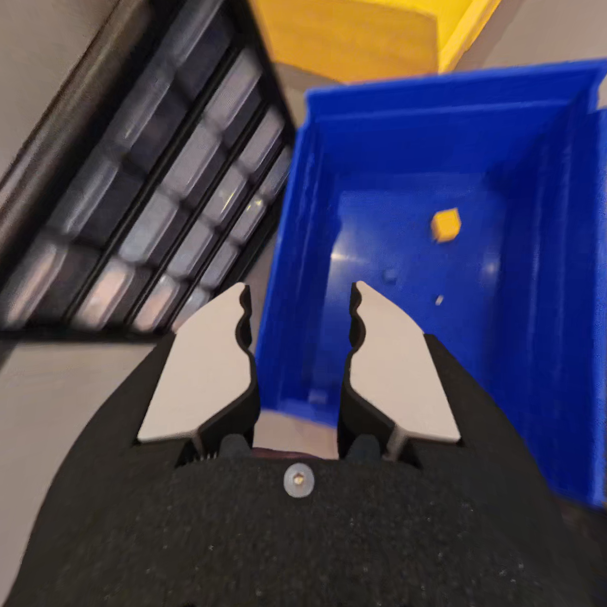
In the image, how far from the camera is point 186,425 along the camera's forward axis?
62 millimetres

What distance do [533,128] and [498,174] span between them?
5.5 centimetres

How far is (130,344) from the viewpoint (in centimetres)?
22.4

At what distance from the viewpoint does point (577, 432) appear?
15.2 cm

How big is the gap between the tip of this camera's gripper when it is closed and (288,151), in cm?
20.1

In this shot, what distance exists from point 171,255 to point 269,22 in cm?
32.3

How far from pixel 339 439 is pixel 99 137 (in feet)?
0.98

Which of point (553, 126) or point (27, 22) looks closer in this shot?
point (27, 22)

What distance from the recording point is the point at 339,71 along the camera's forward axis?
321 mm

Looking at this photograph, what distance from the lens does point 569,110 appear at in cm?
19.2

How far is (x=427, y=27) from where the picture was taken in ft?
0.72

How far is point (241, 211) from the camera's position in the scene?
10.46 inches

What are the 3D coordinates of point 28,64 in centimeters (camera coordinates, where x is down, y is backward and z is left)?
(-12.7, -13.5, 14.5)

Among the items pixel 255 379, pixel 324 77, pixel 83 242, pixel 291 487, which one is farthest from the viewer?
pixel 324 77

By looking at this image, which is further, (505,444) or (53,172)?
(53,172)

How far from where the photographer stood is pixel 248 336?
105mm

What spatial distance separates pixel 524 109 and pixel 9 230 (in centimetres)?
34.9

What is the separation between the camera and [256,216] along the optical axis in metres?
0.28

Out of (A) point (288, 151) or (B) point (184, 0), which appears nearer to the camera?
(B) point (184, 0)

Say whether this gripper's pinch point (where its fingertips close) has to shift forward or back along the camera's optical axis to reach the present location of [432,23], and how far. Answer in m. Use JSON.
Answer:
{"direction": "forward", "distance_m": 0.072}

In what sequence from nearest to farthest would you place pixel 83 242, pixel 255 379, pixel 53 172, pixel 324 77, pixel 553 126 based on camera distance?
1. pixel 255 379
2. pixel 53 172
3. pixel 83 242
4. pixel 553 126
5. pixel 324 77

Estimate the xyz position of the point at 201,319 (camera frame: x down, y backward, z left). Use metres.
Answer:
(0.006, -0.097, 0.039)

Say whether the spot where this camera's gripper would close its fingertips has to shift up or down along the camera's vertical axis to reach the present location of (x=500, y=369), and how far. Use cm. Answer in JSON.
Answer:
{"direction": "down", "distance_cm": 6.9}

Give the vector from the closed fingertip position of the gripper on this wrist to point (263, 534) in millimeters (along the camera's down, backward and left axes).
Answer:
(48, 101, 6)

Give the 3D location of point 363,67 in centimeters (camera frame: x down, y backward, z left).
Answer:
(-27.4, -29.6, -6.9)

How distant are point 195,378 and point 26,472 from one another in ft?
1.65

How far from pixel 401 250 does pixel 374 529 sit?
0.905ft
